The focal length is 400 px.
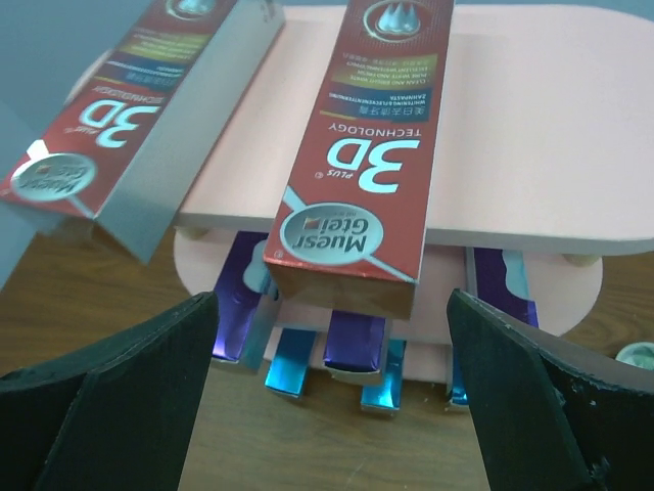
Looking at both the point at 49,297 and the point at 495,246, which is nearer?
the point at 495,246

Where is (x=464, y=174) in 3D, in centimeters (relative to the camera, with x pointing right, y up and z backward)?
(6.4, 3.9, -20.0)

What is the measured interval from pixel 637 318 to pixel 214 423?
21.90 inches

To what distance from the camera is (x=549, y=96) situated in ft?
0.727

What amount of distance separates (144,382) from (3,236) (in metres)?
0.741

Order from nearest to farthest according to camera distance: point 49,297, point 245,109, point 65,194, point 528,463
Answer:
point 528,463
point 65,194
point 245,109
point 49,297

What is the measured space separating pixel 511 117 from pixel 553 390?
178 millimetres

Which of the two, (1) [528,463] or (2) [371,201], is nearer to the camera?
(1) [528,463]

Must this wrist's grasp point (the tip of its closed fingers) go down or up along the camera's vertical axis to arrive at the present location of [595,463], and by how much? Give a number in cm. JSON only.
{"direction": "down", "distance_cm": 1.8}

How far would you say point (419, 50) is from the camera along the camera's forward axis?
0.190 metres

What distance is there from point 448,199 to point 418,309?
0.543 ft

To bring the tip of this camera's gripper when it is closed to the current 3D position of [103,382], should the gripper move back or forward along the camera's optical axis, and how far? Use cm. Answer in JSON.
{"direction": "back", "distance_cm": 7.2}

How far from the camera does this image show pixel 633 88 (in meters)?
0.220

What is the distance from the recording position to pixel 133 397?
0.088m

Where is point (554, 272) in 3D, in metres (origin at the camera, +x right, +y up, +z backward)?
(0.190, -0.018, -0.347)

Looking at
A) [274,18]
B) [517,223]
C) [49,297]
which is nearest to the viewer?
[517,223]

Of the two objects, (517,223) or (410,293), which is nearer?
(410,293)

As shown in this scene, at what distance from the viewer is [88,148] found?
0.574 feet

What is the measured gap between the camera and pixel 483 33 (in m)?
0.254

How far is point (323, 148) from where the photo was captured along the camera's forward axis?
165 mm

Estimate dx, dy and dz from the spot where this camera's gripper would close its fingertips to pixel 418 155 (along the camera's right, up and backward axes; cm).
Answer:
(3.4, 5.6, -1.0)

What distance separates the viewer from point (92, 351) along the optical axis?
0.090 metres

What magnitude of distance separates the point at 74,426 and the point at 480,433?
0.104m

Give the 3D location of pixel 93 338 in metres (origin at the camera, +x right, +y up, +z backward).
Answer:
(-0.341, -0.122, -0.562)

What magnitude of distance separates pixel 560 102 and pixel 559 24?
7.4 cm

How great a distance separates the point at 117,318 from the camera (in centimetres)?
57.3

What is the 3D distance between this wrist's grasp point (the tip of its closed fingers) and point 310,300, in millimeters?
17
